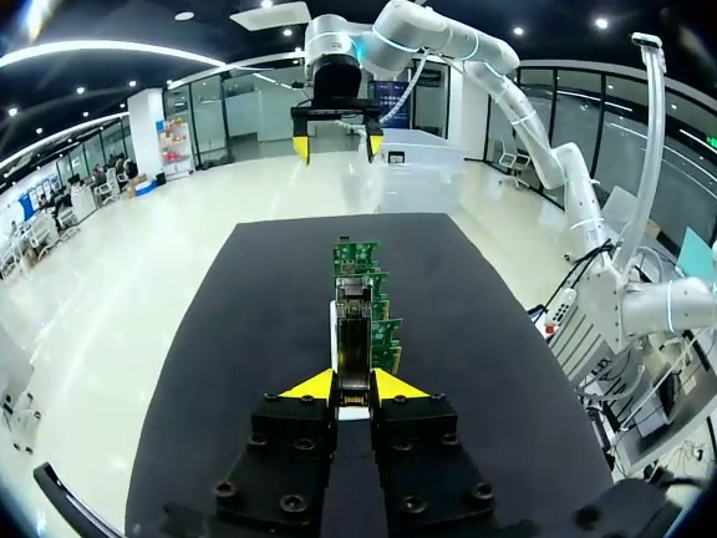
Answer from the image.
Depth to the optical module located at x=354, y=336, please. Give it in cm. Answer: 12.0 cm
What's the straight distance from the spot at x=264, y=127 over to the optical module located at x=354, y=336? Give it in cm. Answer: 589.6 cm
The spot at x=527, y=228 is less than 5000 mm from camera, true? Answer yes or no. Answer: yes
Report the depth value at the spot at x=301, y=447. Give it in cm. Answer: 6.8 cm
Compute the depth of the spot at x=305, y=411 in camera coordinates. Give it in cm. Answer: 8.0 cm
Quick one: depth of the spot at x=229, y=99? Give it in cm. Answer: 426.6 cm
